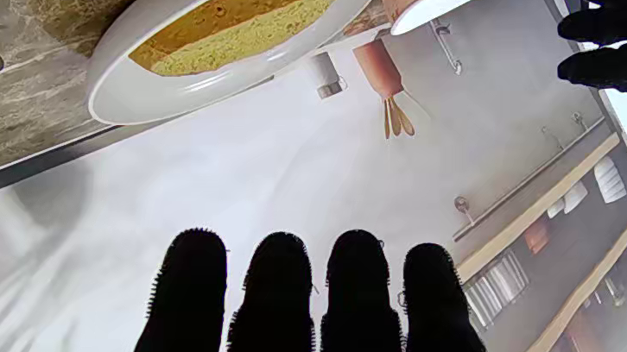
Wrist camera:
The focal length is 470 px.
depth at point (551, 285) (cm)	92.1
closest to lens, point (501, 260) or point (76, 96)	point (76, 96)
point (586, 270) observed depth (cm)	98.0
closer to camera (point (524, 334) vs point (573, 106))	point (524, 334)
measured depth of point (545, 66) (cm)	108.3
